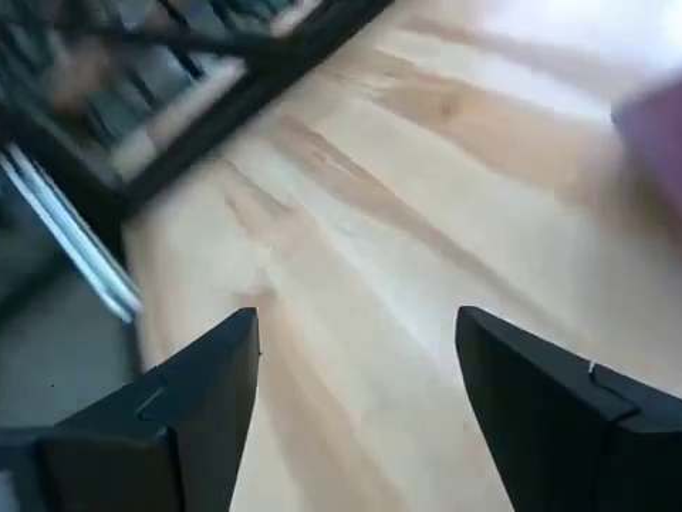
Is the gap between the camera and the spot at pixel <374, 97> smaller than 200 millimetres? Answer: No.
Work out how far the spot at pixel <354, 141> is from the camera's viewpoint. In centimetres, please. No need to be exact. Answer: 33
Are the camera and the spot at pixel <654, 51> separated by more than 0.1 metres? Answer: Yes.
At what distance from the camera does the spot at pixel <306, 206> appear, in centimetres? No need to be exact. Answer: 31
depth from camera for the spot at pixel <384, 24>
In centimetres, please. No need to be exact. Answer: 41
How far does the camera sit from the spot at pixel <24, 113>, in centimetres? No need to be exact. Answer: 36
